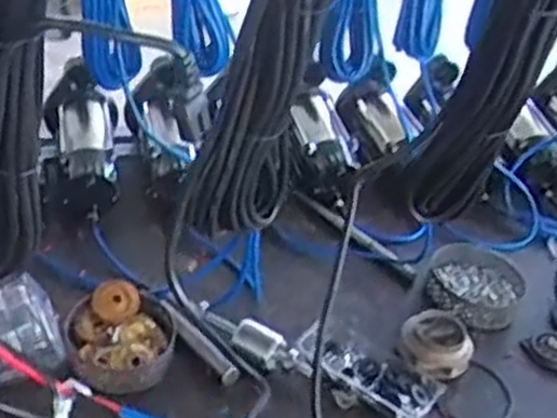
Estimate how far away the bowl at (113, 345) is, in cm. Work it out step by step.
Edges: (119, 279), (119, 395)
Physical span ≈ 14.3 cm
Span in the image = 395 - 279 = 116 px
Focal length ≈ 840 px
Depth = focal length × physical span / span in the image = 840 × 14.3 / 116 = 103.6 cm
